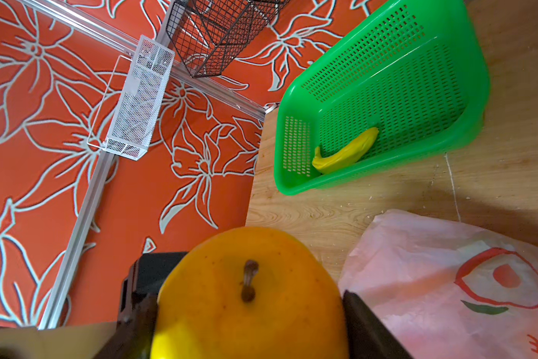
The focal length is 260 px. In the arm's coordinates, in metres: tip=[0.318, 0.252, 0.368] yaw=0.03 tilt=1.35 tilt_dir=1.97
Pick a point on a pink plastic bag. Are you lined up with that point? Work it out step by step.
Pink plastic bag: pixel (496, 316)
Spot straight below the gripper: (249, 306)
Error right in the picture ≈ -0.007 m, after correcting for the viewing angle (in raw pixels, the point is right of the landing spot)
Error up in the picture ≈ 0.017 m, after correcting for the viewing angle (in raw pixels, the point is below the landing spot)
Picture right, in the arm's axes = (cos(yaw), sin(yaw)) = (cos(0.03), sin(0.03)) = (1.000, 0.030)
Picture up, in the arm's axes = (-sin(yaw), cos(yaw)) = (-0.030, 1.000)
Move = error right · picture right + error up · picture up = -0.007 · (1.000, 0.030) + 0.017 · (-0.030, 1.000) = (-0.008, 0.017) m
Goal = tip + move = (0.318, 0.252) + (-0.008, 0.017) = (0.310, 0.269) m
Distance to move = √((-0.008)² + 0.017²) = 0.019 m
Lined up (within 0.02 m)? 0.019 < 0.02, so yes
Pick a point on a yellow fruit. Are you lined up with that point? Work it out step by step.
Yellow fruit: pixel (261, 346)
Spot straight below the gripper: (249, 306)
Error right in the picture ≈ 0.019 m
Error up in the picture ≈ -0.013 m
Picture right, in the arm's axes = (cos(yaw), sin(yaw)) = (cos(0.03), sin(0.03)) = (1.000, 0.030)
Picture up, in the arm's axes = (-sin(yaw), cos(yaw)) = (-0.030, 1.000)
Move = error right · picture right + error up · picture up = 0.019 · (1.000, 0.030) + (-0.013) · (-0.030, 1.000) = (0.019, -0.012) m
Goal = tip + move = (0.318, 0.252) + (0.019, -0.012) = (0.337, 0.240) m
Distance to move = √(0.019² + (-0.012)²) = 0.022 m
Lined up (within 0.02 m)? 0.022 ≥ 0.02, so no
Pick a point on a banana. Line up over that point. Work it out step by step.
Banana: pixel (351, 153)
Spot straight below the gripper: (249, 306)
Error right in the picture ≈ -0.123 m, after correcting for the viewing angle (in raw pixels, the point is right of the landing spot)
Error up in the picture ≈ 0.288 m
Picture right, in the arm's axes = (cos(yaw), sin(yaw)) = (cos(0.03), sin(0.03)) = (1.000, 0.030)
Picture up, in the arm's axes = (-sin(yaw), cos(yaw)) = (-0.030, 1.000)
Move = error right · picture right + error up · picture up = -0.123 · (1.000, 0.030) + 0.288 · (-0.030, 1.000) = (-0.132, 0.284) m
Goal = tip + move = (0.318, 0.252) + (-0.132, 0.284) = (0.186, 0.536) m
Distance to move = √((-0.132)² + 0.284²) = 0.313 m
Lined up to begin with (within 0.02 m)? 0.313 ≥ 0.02, so no
